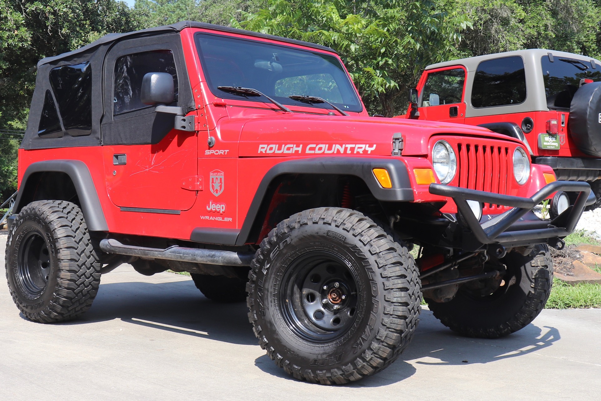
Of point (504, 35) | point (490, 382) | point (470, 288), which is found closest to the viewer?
point (490, 382)

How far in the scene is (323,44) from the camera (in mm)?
10875

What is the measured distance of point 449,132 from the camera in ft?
11.9

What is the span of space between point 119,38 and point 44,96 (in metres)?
1.20

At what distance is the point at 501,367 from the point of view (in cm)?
406

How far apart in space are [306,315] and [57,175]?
3147mm

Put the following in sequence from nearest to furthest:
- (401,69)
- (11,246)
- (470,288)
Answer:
(470,288) → (11,246) → (401,69)

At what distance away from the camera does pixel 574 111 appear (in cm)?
850

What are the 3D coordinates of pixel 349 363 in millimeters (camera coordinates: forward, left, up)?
(3465, -271, -901)

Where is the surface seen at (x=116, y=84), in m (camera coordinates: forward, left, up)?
(5.21, 1.53, 0.96)

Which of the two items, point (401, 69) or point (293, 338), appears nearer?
point (293, 338)

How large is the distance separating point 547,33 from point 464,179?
14564 millimetres

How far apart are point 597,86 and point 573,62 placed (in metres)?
1.03

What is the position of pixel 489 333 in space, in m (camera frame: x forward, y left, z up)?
(4.80, -1.45, -1.02)

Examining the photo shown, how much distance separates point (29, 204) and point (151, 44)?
1.90m

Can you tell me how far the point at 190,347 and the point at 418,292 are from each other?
6.12 feet

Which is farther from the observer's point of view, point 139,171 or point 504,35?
point 504,35

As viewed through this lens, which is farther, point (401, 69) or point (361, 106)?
point (401, 69)

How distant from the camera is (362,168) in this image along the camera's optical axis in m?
3.43

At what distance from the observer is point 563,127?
28.2 ft

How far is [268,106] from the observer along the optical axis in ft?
15.2

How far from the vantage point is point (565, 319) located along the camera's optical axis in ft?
18.4

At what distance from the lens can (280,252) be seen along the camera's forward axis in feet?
12.3
